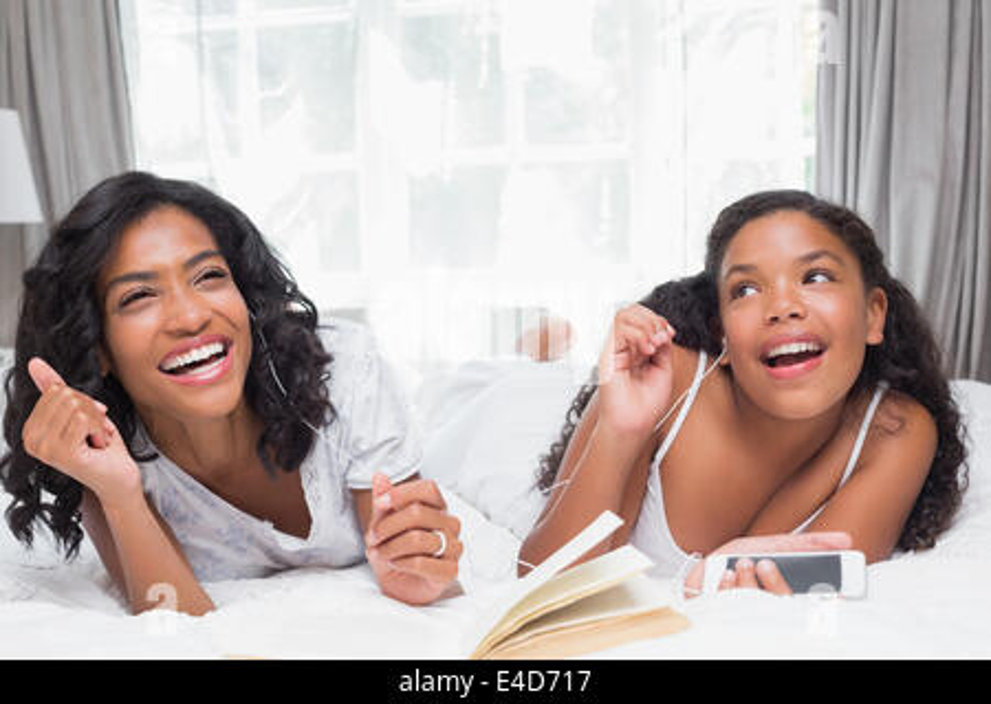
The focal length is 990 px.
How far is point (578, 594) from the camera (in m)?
0.802
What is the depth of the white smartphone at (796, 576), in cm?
102.1
